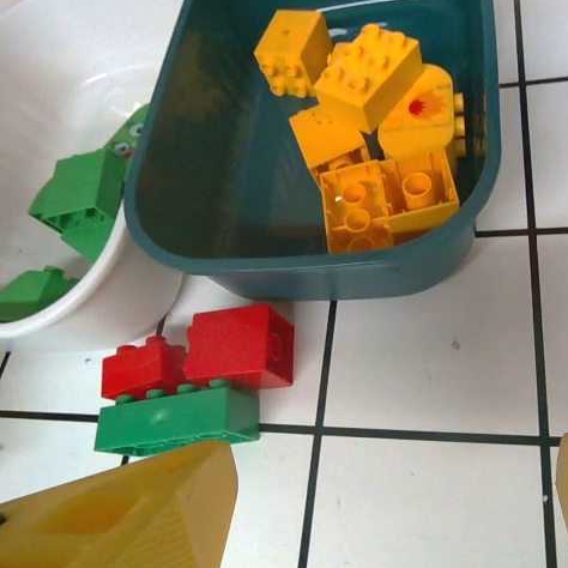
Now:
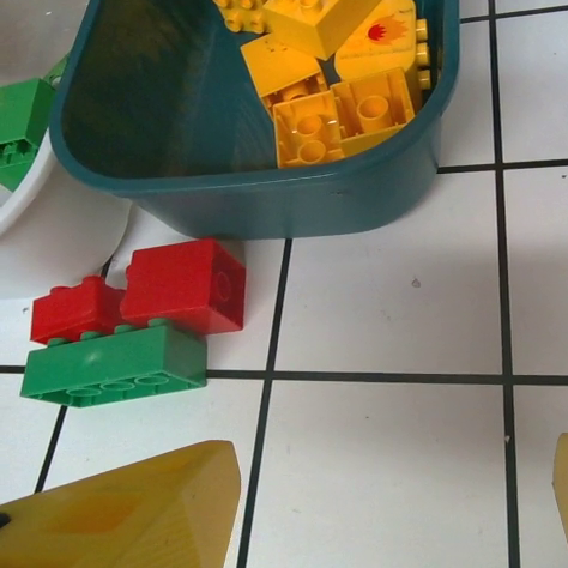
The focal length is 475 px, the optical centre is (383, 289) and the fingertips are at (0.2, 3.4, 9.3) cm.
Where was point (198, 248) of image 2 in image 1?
[254, 313]
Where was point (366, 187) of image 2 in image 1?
[412, 264]
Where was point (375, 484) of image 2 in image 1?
[421, 539]
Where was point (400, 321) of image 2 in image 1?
[442, 382]
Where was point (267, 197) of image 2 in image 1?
[319, 274]
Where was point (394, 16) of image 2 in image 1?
[433, 91]
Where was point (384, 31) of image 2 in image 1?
[423, 106]
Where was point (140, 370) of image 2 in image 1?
[203, 429]
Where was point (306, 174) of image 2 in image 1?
[356, 259]
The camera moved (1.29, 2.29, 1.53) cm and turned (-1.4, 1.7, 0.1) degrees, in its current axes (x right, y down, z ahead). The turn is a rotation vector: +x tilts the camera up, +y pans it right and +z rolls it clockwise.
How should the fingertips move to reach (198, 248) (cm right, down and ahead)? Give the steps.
In image 1: (254, 313)
Lens distortion: small
With the camera's turn undone = (254, 313) rotated by (1.4, -1.7, -0.1) degrees = (239, 302)
Disparity in y = 302 - 248 = 54 px
Pixels from centre = 302 - 289 = 13 px
Depth = (focal length * move down - pixels from centre * move ahead) / disparity = (475 * 2.29 - 13 * 1.53) / 54 = (1087.75 - 19.89) / 54 = 1067.86 / 54 = 19.8 cm
Right of the camera = (x - centre x) * depth / focal length = (198 - 383) * 19.8 / 475 = -7.7 cm
Down from the camera = (y - centre y) * depth / focal length = (248 - 289) * 19.8 / 475 = -1.7 cm
From the fingertips = (right, down, depth) - fingertips = (-7.7, -1.7, 19.8) - (0.2, 3.4, 9.3) = (-7.9, -5.1, 10.5) cm
Between the fingers? no
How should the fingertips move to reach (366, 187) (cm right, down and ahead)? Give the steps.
In image 1: (412, 264)
Lens distortion: small
With the camera's turn undone = (412, 264) rotated by (1.4, -1.7, -0.1) degrees = (398, 252)
Disparity in y = 252 - 187 = 65 px
Pixels from centre = 252 - 289 = -37 px
Depth = (focal length * move down - pixels from centre * move ahead) / disparity = (475 * 2.29 - (-37) * 1.53) / 65 = (1087.75 - (-56.61)) / 65 = 1144.36 / 65 = 17.6 cm
Right of the camera = (x - centre x) * depth / focal length = (366 - 383) * 17.6 / 475 = -0.6 cm
Down from the camera = (y - centre y) * depth / focal length = (187 - 289) * 17.6 / 475 = -3.8 cm
From the fingertips = (right, down, depth) - fingertips = (-0.6, -3.8, 17.6) - (0.2, 3.4, 9.3) = (-0.8, -7.2, 8.3) cm
Between the fingers? no
